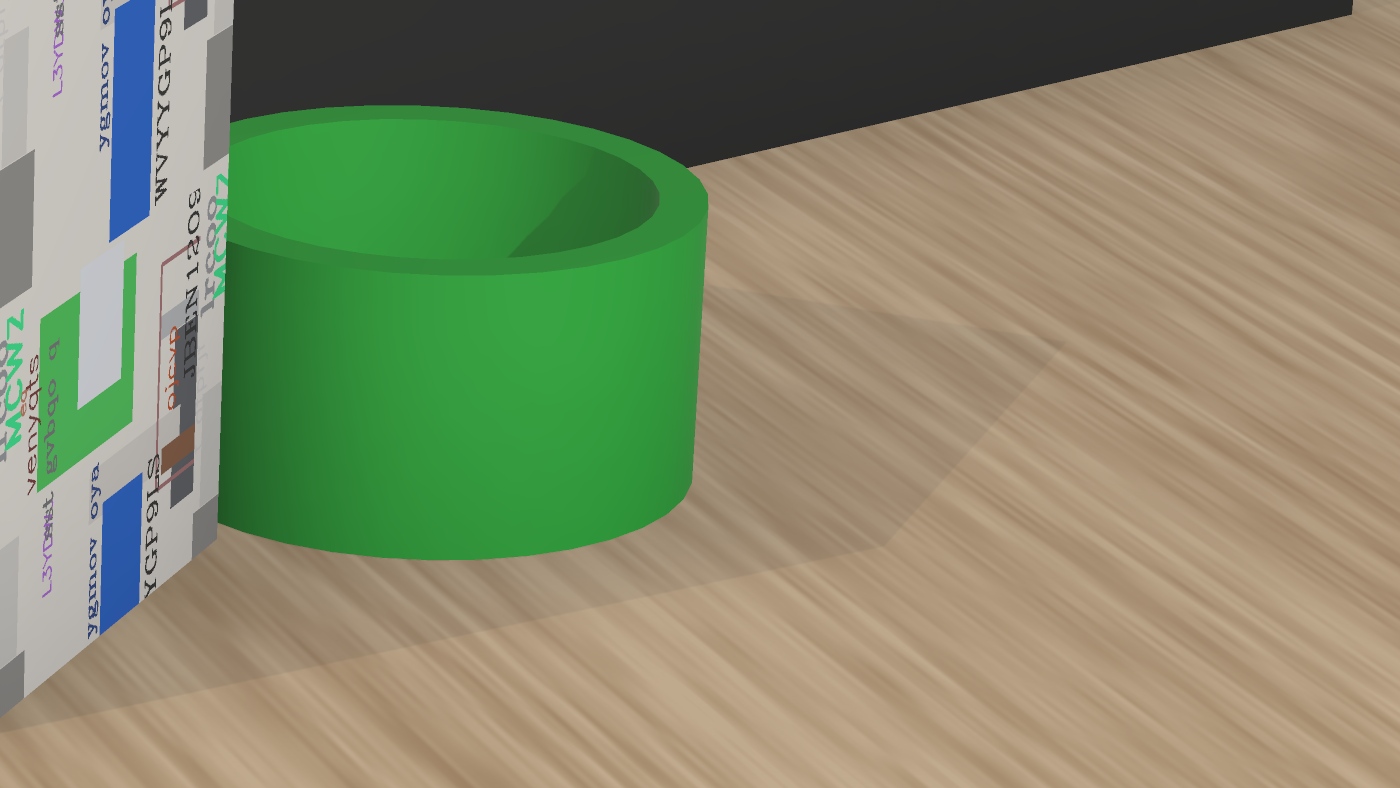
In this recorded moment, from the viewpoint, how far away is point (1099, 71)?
1.242 metres

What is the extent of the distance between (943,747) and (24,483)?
0.142m

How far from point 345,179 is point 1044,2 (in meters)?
0.247

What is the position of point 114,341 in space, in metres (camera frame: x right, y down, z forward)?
(-0.088, -0.008, 0.902)

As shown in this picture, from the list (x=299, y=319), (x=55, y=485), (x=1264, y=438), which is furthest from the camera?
(x=1264, y=438)

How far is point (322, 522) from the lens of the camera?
955mm

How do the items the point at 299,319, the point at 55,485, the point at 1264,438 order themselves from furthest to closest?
the point at 1264,438
the point at 299,319
the point at 55,485

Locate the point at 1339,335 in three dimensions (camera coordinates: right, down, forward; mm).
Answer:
(116, -11, 1088)

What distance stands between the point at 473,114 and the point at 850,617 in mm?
132

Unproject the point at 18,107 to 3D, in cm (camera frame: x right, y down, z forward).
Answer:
(-9.7, -4.1, 85.3)

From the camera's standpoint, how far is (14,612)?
34.69 inches

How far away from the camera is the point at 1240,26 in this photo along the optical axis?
127.0 cm

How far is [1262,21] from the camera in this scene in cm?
127.5

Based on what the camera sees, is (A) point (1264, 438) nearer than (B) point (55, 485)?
No

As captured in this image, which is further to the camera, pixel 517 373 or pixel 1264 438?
pixel 1264 438

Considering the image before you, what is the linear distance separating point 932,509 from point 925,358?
7.7cm

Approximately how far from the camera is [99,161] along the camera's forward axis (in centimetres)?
88.5

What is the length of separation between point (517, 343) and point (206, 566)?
6.1cm

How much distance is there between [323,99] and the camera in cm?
109.0

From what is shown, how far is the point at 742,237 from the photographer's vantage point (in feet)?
3.685

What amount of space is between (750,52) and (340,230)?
0.166 meters

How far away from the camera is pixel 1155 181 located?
3.845 feet
